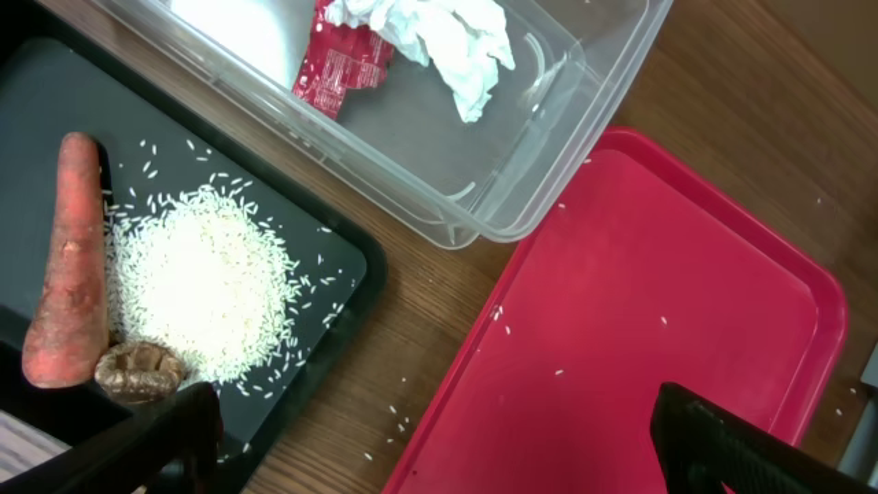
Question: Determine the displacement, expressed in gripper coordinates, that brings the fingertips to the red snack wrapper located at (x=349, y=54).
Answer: In the end effector's own frame, reaching the red snack wrapper located at (x=349, y=54) takes a move of 2.3 inches left, 2.3 inches up and 9.4 inches forward.

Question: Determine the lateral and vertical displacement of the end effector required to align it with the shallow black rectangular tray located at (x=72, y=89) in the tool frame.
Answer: Move the gripper 8.9 inches left and 1.6 inches up.

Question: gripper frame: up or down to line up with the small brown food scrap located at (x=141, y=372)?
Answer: In the gripper's frame, the vertical direction toward the small brown food scrap located at (x=141, y=372) is down.

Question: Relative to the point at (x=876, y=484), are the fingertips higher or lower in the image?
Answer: In the image, the fingertips appear higher than the point at (x=876, y=484).

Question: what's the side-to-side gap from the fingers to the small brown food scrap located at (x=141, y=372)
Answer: Best guess: 6.7 inches left.

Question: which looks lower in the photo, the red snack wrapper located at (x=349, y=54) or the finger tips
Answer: The finger tips are lower in the photo.

